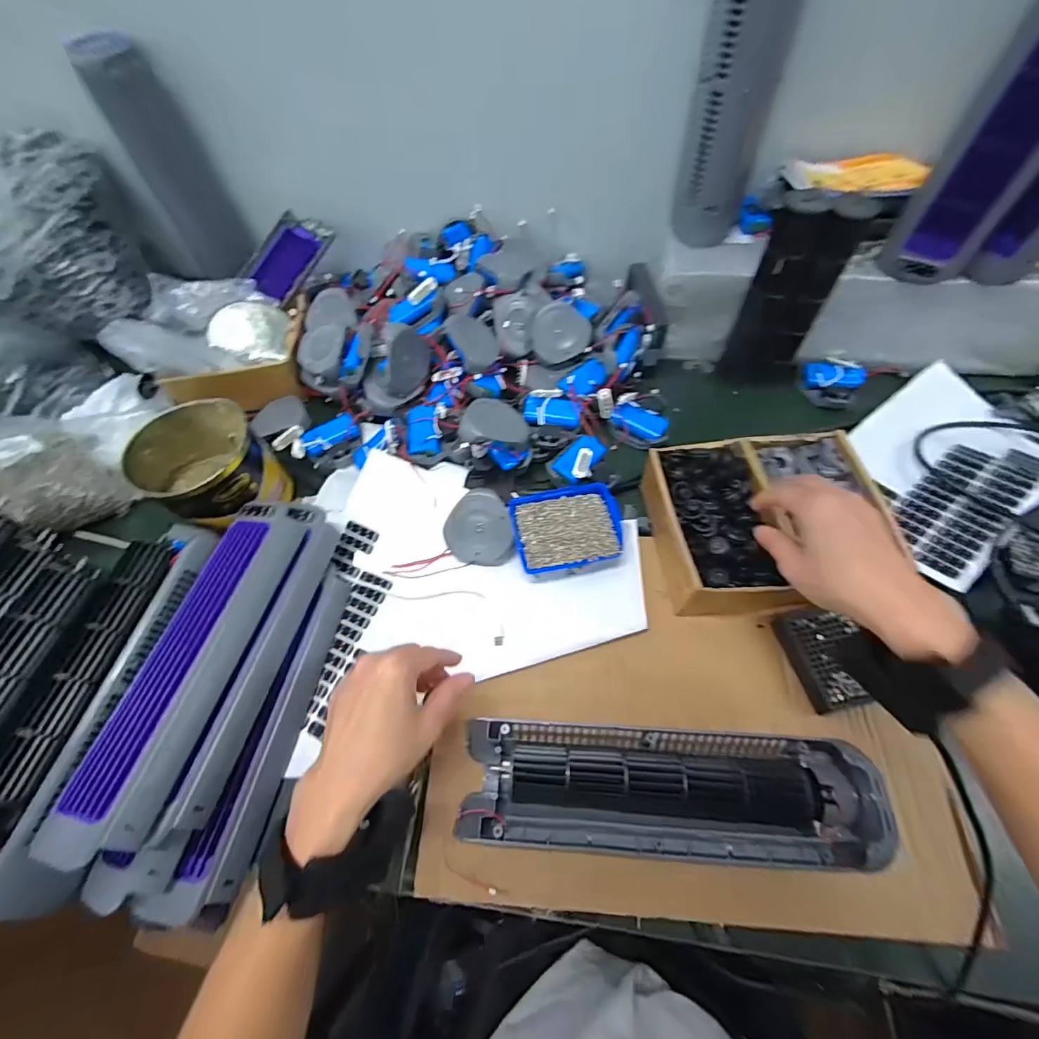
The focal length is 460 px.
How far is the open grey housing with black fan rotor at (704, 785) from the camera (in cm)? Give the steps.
Edge pixels: (462, 802), (898, 830)
Actual size ≈ 34.4 cm
Apparent size = √((898 − 462)² + (830 − 802)²) = 437 px
Depth = focal length × actual size / apparent size = 460 × 34.4 / 437 = 36.2 cm
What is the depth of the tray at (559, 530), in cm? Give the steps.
Edge pixels: (514, 541), (621, 520)
Actual size ≈ 11.9 cm
Apparent size = √((621 − 514)² + (541 − 520)²) = 109 px
Depth = focal length × actual size / apparent size = 460 × 11.9 / 109 = 50.2 cm
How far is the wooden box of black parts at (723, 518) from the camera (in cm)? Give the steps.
Edge pixels: (649, 525), (898, 525)
Actual size ≈ 25.5 cm
Apparent size = 898 − 649 = 249 px
Depth = focal length × actual size / apparent size = 460 × 25.5 / 249 = 47.1 cm
